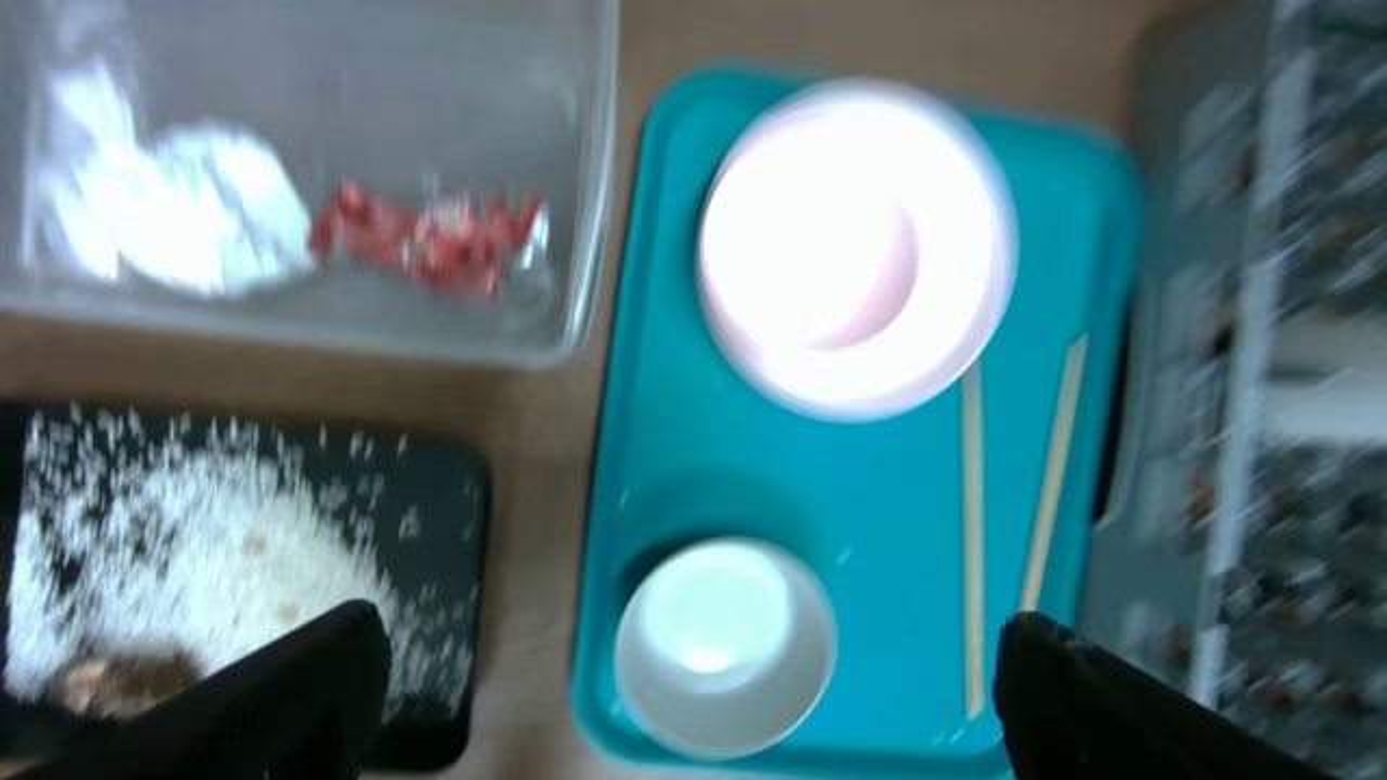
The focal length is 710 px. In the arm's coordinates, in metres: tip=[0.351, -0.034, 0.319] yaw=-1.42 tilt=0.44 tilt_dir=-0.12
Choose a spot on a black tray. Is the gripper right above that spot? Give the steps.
Black tray: pixel (436, 475)
Going straight down, the gripper lands at: (623, 431)
Error right in the picture ~ -0.107 m
Error up in the picture ~ -0.026 m
Picture right, in the arm's axes = (cos(yaw), sin(yaw)) = (cos(-1.42), sin(-1.42)) = (0.150, -0.989)
Picture up, in the arm's axes = (-sin(yaw), cos(yaw)) = (0.989, 0.150)
Move = error right * picture right + error up * picture up = -0.107 * (0.150, -0.989) + (-0.026) * (0.989, 0.150) = (-0.042, 0.102) m
Goal = tip + move = (0.351, -0.034) + (-0.042, 0.102) = (0.309, 0.068) m
Distance to move = sqrt((-0.042)**2 + 0.102**2) = 0.110 m
Lined up (within 0.02 m)? 0.110 >= 0.02, so no
